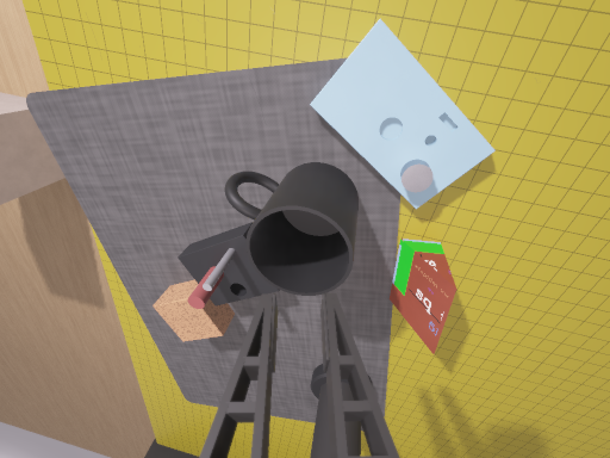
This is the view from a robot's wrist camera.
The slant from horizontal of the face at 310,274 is 90°.
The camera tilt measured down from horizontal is 57°.
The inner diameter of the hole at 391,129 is 0.7 inches.
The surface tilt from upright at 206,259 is 90°.
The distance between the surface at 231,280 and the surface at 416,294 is 7.9 inches.
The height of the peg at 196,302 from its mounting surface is 1.9 inches.
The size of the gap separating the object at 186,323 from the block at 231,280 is 0.2 inches.
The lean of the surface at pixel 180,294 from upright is 1°.
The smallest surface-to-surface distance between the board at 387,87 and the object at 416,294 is 1.6 inches.
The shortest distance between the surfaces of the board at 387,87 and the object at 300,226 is 1.0 inches.
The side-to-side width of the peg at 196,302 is 0.7 inches.
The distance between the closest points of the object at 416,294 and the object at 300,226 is 2.0 inches.
